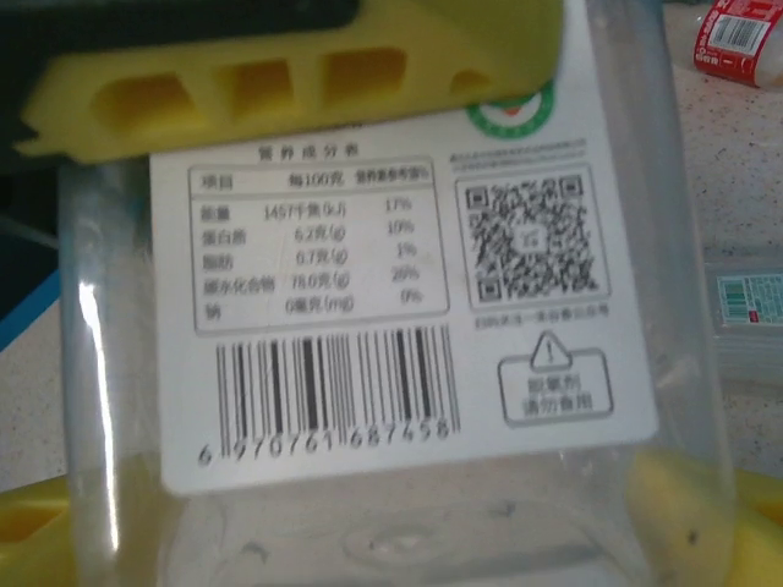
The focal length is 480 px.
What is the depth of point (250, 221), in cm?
6.1
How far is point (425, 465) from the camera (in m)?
0.061
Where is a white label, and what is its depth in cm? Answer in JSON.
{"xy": [395, 294], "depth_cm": 6.3}
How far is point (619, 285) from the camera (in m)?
0.064
